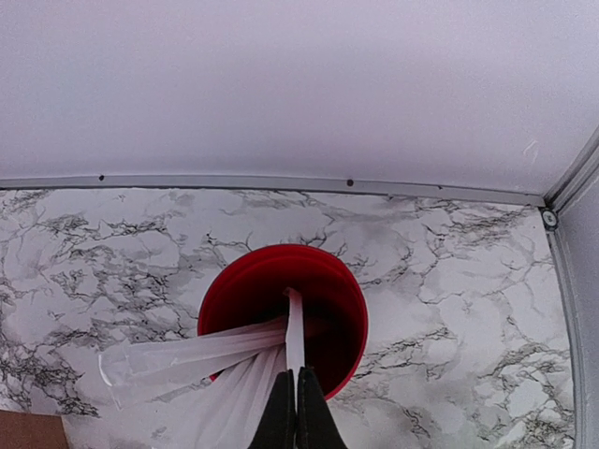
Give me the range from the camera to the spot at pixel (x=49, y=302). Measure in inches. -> 14.0
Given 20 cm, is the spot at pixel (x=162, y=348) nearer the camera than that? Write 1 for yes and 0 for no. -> 1
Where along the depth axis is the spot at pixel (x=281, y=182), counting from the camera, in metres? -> 0.435
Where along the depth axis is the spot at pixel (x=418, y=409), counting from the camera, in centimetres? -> 26.9
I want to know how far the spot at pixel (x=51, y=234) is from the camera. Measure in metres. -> 0.418
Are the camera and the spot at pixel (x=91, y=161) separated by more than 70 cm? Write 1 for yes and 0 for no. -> 0
